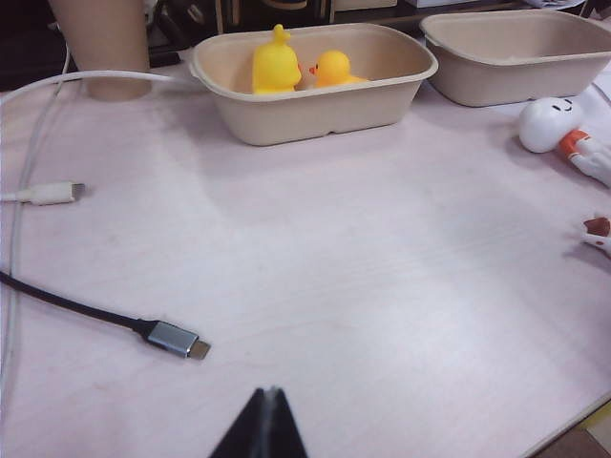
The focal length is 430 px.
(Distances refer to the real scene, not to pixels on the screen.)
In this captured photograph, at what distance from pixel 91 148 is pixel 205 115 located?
3.54 inches

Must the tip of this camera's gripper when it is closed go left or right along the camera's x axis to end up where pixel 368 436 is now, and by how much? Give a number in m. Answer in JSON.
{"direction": "right", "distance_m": 0.032}

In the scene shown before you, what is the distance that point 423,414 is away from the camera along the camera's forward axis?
189 millimetres

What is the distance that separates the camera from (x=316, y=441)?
7.02 inches

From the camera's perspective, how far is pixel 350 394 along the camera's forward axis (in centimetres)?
19.3

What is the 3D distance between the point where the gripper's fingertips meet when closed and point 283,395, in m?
0.102

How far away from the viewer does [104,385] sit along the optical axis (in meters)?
0.190

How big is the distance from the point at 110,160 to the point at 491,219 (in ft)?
0.858

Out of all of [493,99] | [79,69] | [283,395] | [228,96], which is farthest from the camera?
[493,99]

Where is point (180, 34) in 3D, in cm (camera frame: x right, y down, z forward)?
(-13.6, -20.1, 44.7)

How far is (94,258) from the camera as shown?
0.240 meters

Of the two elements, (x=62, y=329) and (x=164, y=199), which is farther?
(x=164, y=199)

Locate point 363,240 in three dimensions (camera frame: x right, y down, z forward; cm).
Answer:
(3.0, 0.7, 26.2)

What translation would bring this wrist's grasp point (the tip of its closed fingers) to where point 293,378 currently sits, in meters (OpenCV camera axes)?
(0.000, 0.029, 0.102)

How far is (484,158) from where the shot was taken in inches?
13.09

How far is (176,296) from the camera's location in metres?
0.225

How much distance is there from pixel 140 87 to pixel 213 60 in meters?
0.073

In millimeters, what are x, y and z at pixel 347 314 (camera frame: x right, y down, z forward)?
(18, 44, 223)

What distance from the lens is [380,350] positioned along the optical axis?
8.24 inches

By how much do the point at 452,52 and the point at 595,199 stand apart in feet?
0.513

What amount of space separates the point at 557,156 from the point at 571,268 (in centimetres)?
12.4

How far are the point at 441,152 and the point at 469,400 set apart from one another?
199 mm

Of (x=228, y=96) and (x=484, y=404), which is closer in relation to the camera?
(x=484, y=404)

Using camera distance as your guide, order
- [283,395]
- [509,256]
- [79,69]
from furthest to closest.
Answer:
[79,69] → [509,256] → [283,395]

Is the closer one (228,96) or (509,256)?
(509,256)

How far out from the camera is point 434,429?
0.184 m

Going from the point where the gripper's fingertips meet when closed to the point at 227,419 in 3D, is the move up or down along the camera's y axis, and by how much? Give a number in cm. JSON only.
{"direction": "down", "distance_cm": 4.1}
